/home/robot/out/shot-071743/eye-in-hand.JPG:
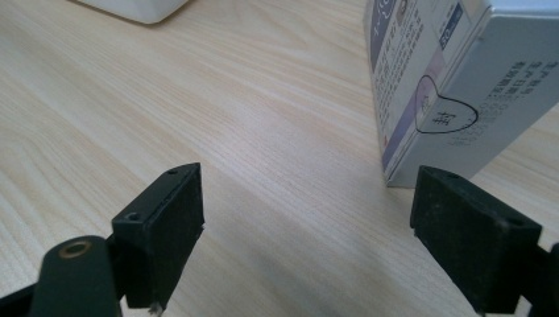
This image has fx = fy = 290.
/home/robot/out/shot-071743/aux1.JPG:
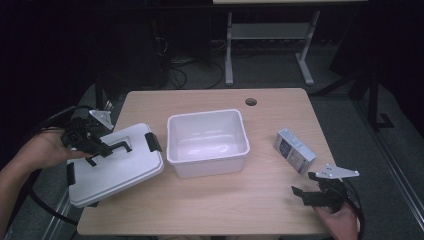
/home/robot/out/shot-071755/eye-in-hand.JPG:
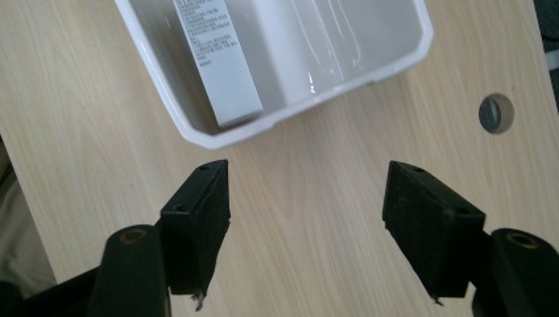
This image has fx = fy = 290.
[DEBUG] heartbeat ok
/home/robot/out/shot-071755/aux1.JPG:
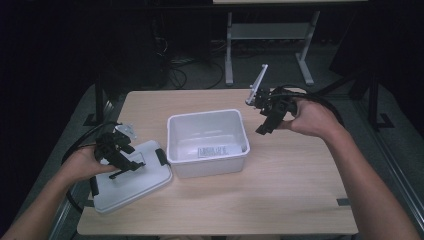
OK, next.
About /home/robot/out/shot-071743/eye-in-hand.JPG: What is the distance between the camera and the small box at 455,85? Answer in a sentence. Along the camera's viewing axis, the small box at 455,85 is 81 millimetres out.
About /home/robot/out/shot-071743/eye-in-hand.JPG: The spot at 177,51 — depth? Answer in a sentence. The photo places the spot at 177,51 at a depth of 196 millimetres.
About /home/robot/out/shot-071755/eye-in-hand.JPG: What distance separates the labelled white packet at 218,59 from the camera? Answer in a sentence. From the lens, the labelled white packet at 218,59 is about 204 millimetres away.
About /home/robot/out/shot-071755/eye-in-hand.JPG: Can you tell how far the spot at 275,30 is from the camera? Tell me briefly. The depth of the spot at 275,30 is 302 millimetres.
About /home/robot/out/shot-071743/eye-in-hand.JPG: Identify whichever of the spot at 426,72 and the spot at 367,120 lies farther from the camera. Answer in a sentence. Of the spot at 426,72 and the spot at 367,120, the one sitting further away is the spot at 367,120.
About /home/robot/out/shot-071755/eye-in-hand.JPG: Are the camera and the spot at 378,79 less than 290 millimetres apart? Yes.
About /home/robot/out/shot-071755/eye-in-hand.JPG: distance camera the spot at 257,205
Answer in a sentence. In camera coordinates, the spot at 257,205 has a depth of 306 millimetres.
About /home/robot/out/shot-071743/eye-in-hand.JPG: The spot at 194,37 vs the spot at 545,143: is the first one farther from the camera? Yes.
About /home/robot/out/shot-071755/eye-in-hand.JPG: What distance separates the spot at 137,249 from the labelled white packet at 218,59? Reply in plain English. Straight-line distance, the spot at 137,249 to the labelled white packet at 218,59: 170 millimetres.
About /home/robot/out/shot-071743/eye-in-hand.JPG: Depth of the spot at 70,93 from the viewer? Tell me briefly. The camera depth at the spot at 70,93 is 179 millimetres.
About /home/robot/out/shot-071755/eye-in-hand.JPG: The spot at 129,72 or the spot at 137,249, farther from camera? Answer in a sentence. Of the spot at 129,72 and the spot at 137,249, the one farther from the camera is the spot at 129,72.
